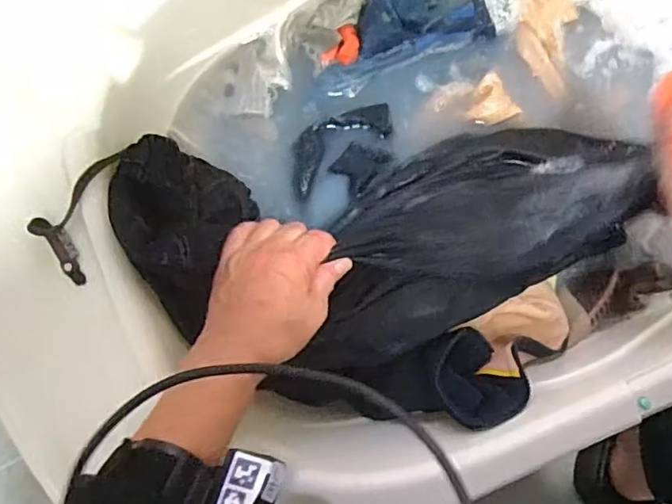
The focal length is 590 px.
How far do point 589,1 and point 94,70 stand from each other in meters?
0.504

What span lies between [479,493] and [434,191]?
26.8 cm

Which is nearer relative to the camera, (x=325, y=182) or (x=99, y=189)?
(x=99, y=189)

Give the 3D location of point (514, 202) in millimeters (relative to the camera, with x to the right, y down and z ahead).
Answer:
(165, -46, 539)

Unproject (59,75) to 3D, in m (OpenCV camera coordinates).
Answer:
(-0.200, -0.128, 0.442)

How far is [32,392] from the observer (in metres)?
0.434

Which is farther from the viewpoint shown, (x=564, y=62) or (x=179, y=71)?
(x=564, y=62)

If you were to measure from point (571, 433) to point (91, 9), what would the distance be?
0.504m

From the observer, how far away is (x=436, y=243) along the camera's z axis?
53.1cm

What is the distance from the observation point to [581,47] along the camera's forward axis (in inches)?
24.56

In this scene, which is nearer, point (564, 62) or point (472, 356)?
point (472, 356)

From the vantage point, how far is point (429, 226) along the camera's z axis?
0.533 metres

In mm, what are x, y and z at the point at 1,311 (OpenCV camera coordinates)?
(-234, 41, 430)

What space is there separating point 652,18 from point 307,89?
0.382m

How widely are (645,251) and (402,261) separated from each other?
0.287m

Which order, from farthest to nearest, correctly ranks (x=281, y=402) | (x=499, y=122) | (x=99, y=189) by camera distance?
(x=499, y=122)
(x=281, y=402)
(x=99, y=189)

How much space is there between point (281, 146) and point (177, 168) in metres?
0.128

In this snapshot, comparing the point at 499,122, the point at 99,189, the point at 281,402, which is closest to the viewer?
the point at 99,189

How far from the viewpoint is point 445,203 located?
1.787 feet

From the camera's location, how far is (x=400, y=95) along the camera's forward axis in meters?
0.596

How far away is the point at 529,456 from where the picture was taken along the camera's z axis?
477mm

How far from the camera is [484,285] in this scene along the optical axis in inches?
21.22

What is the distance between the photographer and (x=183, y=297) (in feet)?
1.420
